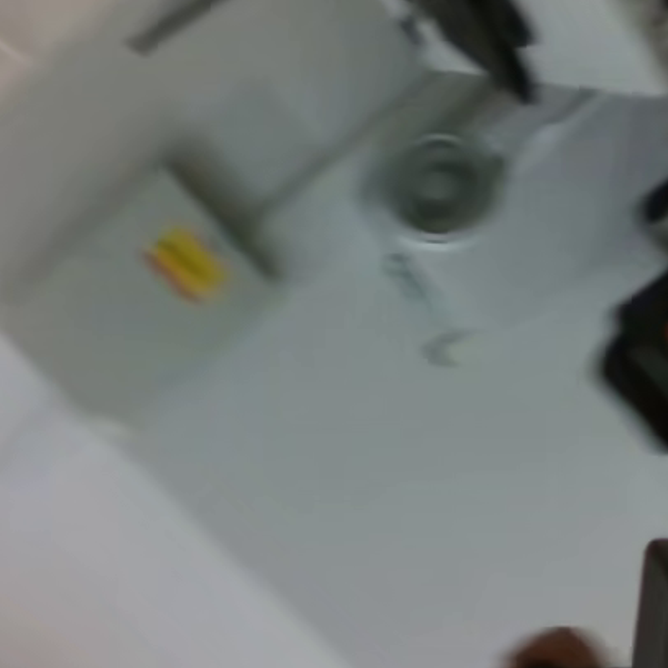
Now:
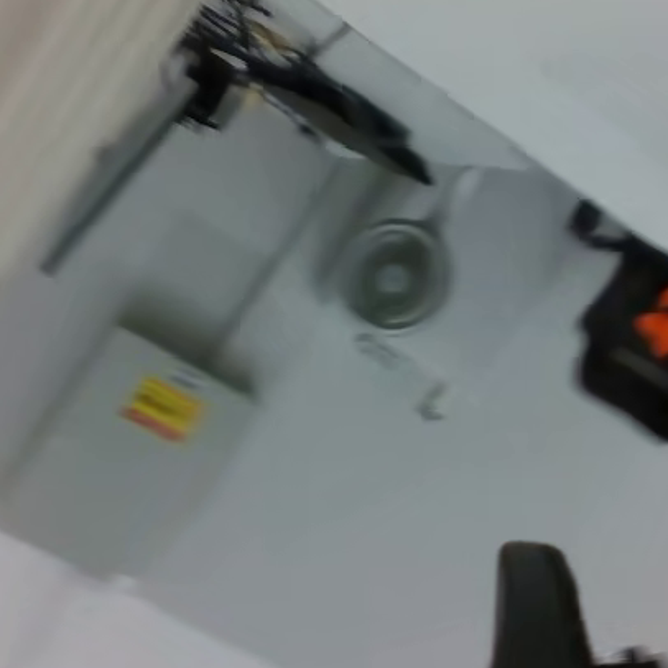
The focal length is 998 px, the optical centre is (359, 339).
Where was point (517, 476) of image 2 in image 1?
[497, 445]
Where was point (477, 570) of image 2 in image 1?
[428, 521]
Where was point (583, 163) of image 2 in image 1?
out of view
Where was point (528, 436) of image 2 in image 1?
[521, 411]
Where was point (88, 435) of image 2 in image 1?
[103, 265]
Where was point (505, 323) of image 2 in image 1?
[539, 294]
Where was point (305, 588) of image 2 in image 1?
[260, 482]
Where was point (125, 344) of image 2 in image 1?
[169, 189]
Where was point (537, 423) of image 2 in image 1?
[533, 401]
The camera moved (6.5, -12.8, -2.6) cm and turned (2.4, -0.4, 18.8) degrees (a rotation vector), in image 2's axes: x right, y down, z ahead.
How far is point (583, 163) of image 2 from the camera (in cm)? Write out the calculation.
Same point in image 1: out of view, so can't triangulate
Depth ≈ 68.1 cm
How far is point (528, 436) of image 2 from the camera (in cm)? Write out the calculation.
Same point in image 1: (521, 411)
Lens distortion: small
With the camera's turn undone = (521, 411) rotated by (-2.4, 0.4, -18.8) degrees = (550, 395)
Shift in y = 395 − 436 = -41 px
Pixels from centre = 395 − 339 = 56 px
Depth = (focal length × move down − pixels from centre × move ahead) / shift = (998 × (-12.8) − 56 × (-2.6)) / (-41) = (-12774.4 − (-145.6)) / (-41) = -12628.8 / (-41) = 308.0 cm
